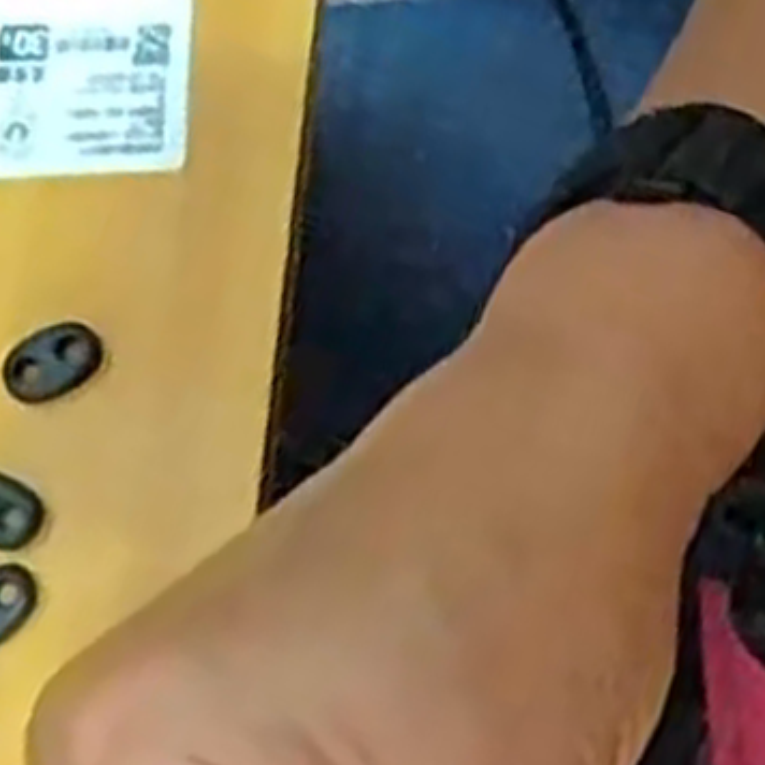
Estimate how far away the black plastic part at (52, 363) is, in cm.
36.4
